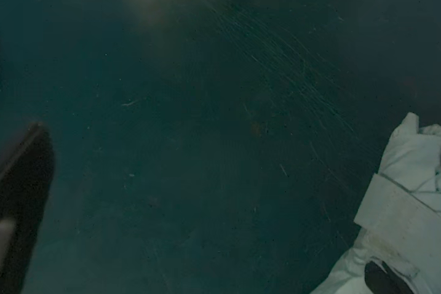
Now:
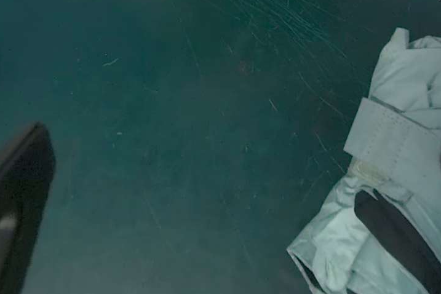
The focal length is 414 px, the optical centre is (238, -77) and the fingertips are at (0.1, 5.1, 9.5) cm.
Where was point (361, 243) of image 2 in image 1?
out of view
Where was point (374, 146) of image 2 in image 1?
[384, 221]
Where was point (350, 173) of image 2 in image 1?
[359, 244]
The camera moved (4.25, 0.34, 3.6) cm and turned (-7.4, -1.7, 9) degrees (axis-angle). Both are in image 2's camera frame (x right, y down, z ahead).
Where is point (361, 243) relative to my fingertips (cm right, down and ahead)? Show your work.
Same point in image 1: out of view, so can't triangulate
Estimated depth ≈ 19.6 cm
Right of the camera ≈ 5.9 cm
Down from the camera ≈ 14.2 cm
Offset = (right, down, depth) - fingertips = (5.9, 14.2, 19.6) - (0.1, 5.1, 9.5) = (5.8, 9.1, 10.1) cm
Would closing now pinch that exact spot? no
